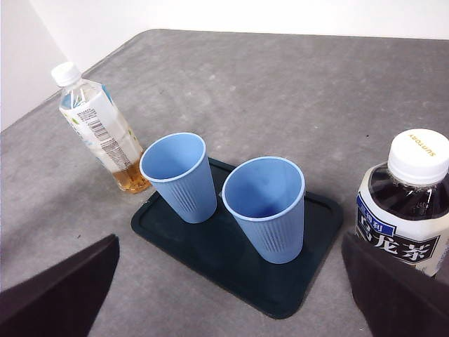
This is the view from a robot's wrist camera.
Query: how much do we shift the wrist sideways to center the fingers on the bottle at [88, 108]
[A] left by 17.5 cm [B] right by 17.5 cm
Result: A
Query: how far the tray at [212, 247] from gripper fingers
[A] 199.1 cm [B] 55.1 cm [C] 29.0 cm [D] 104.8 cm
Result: C
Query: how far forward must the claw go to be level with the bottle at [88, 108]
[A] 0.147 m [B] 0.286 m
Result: B
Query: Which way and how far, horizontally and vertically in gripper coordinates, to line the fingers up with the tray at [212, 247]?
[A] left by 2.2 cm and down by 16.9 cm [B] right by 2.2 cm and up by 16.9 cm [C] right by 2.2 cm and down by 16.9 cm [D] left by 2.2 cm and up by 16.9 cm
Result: A
